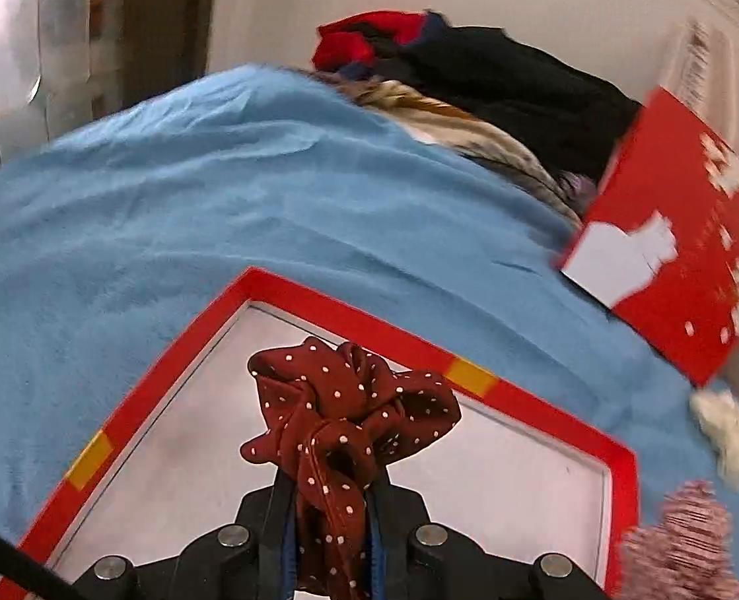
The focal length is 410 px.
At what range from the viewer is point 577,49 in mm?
547

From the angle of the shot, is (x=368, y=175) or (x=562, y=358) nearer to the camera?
(x=562, y=358)

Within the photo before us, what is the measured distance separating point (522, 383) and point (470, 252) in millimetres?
133

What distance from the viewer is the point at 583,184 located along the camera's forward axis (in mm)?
484

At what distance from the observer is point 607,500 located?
20.2 centimetres

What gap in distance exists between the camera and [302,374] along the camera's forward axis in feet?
0.384

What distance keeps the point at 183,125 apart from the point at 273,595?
0.427 m

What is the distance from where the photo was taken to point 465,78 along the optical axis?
0.515m

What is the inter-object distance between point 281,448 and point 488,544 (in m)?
0.135

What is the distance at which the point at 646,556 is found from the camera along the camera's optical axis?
0.432ft

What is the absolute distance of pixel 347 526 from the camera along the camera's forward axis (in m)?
0.081

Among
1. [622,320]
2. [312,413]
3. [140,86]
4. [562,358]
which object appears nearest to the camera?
[312,413]

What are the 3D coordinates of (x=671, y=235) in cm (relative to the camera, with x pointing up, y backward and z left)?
(7.6, -32.4, -30.5)

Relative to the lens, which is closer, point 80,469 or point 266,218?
point 80,469

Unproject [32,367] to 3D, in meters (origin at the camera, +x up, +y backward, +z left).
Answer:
(-0.030, -0.162, 0.181)

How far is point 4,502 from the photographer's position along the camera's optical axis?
4.34 inches

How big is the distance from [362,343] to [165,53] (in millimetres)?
844

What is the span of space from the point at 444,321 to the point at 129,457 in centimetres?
21.2

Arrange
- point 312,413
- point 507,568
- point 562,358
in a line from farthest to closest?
point 562,358, point 312,413, point 507,568

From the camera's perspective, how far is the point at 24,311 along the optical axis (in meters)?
0.181

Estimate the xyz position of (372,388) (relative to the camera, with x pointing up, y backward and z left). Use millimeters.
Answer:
(-27, -121, -1)

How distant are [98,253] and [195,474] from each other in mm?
170

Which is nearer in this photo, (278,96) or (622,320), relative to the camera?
(622,320)
